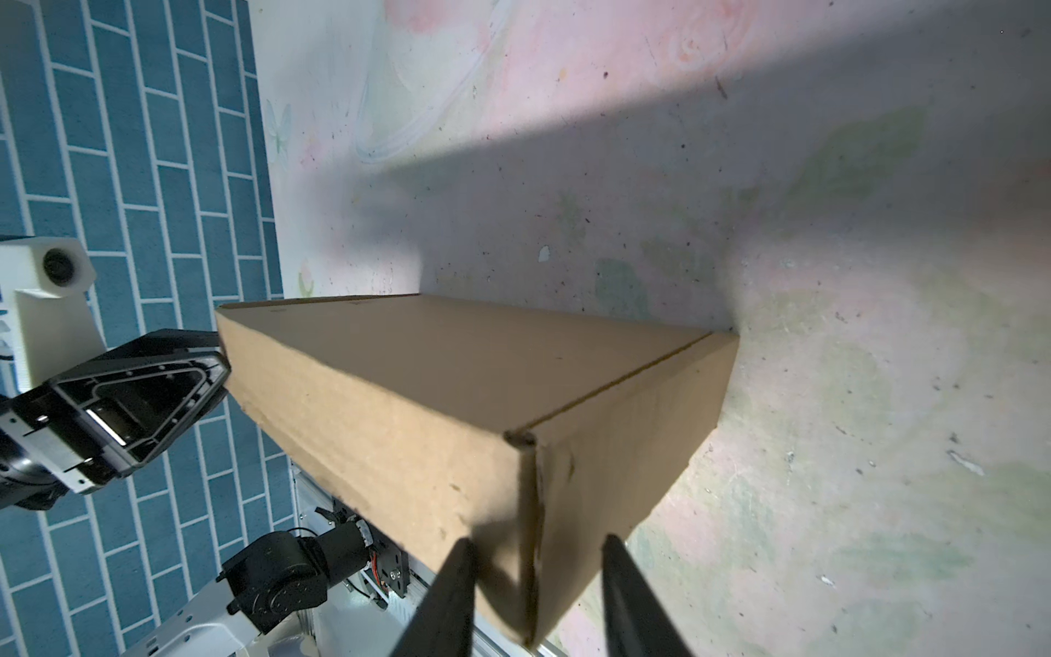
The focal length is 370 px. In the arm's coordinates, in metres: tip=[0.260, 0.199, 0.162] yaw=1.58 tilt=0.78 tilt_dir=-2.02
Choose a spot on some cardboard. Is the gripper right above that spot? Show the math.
Cardboard: at (512, 427)
Where the gripper would land: (530, 556)
Gap right in the picture ≈ 0.001 m
Gap up in the picture ≈ 0.034 m
Picture right, in the arm's axes = (cos(yaw), sin(yaw)) = (cos(1.58), sin(1.58)) = (-0.009, 1.000)
Picture up, in the arm's axes = (-sin(yaw), cos(yaw)) = (-1.000, -0.009)
Move = gap right * picture right + gap up * picture up = 0.001 * (-0.009, 1.000) + 0.034 * (-1.000, -0.009) = (-0.034, 0.001) m
Goal = tip + move = (0.260, 0.199) + (-0.034, 0.001) = (0.226, 0.200) m
Length of the move = sqrt((-0.034)^2 + 0.001^2) = 0.034 m
Lined up (within 0.02 m)? 0.034 >= 0.02, so no
